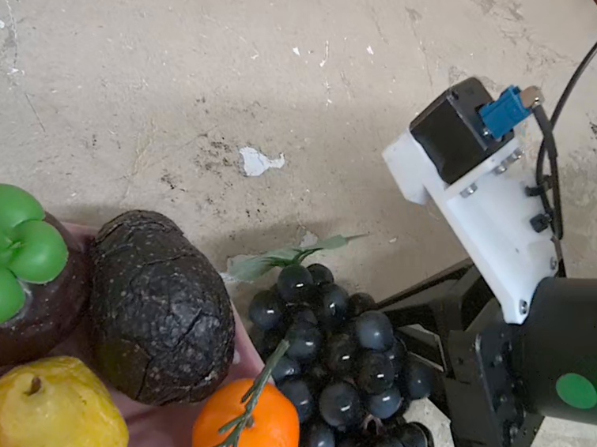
If the photo were cut vertically halfway between the lemon and the avocado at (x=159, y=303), would the avocado be on the right or left piece? Answer: right
Which edge should a side-to-side scan start from, left or right, if the lemon is meant to come after the avocado? Answer: right
